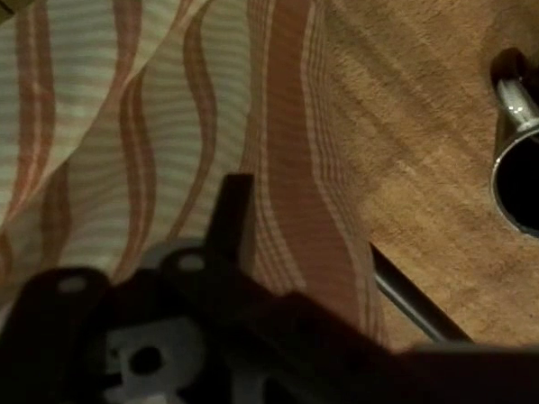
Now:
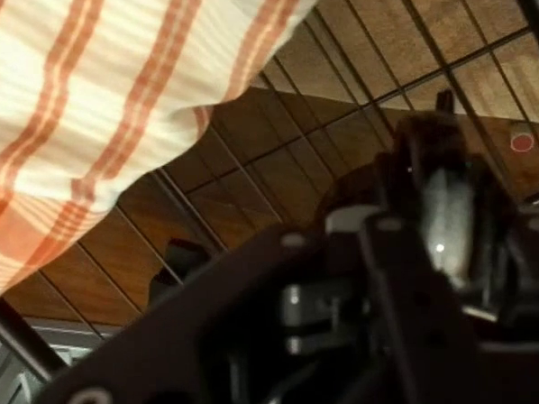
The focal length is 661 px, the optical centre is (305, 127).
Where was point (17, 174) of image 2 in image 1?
out of view
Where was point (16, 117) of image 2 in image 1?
out of view
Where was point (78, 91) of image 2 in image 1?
out of view
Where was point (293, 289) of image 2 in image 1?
on the gripper
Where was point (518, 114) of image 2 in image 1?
out of view
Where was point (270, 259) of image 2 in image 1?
on the gripper
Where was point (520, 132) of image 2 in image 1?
out of view
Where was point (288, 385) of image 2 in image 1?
on the gripper
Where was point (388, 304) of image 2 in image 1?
on the gripper
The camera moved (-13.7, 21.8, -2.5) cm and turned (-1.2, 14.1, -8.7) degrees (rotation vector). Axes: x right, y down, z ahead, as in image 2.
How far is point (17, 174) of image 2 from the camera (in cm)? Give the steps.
Match in image 1: out of view, so can't triangulate
Estimated depth: about 24.8 cm
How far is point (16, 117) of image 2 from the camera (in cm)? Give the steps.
Match in image 1: out of view, so can't triangulate
Estimated depth: about 24.6 cm
